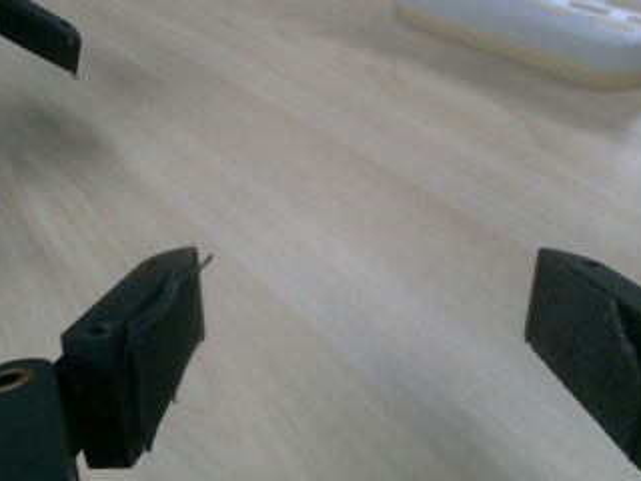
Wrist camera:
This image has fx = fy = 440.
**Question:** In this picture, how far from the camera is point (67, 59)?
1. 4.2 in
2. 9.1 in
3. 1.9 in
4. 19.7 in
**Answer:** 2

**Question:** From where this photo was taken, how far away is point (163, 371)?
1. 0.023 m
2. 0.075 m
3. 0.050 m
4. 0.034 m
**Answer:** 2

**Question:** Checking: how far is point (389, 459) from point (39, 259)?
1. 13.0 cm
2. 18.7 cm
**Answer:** 2

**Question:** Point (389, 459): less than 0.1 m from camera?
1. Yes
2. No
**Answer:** 2

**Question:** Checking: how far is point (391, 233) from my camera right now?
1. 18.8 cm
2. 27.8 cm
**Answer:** 1

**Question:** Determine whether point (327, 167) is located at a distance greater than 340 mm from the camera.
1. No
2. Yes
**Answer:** 1

